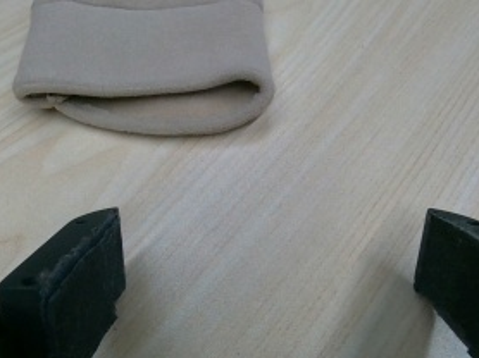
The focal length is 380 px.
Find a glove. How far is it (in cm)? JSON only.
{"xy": [145, 66], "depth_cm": 13.6}
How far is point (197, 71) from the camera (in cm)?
13.3
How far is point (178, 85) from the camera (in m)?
0.130
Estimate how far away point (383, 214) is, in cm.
11.5
